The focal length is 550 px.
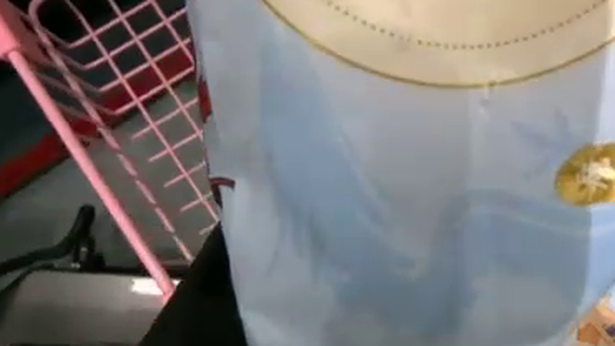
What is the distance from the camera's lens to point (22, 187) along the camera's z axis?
3.448ft

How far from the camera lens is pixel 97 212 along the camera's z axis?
1041 mm

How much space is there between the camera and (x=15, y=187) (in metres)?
1.03

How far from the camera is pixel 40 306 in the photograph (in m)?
0.81

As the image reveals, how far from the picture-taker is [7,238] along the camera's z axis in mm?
1060

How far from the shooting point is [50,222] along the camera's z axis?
1056mm

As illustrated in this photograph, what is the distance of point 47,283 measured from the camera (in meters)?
0.80

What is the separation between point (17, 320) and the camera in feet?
2.65
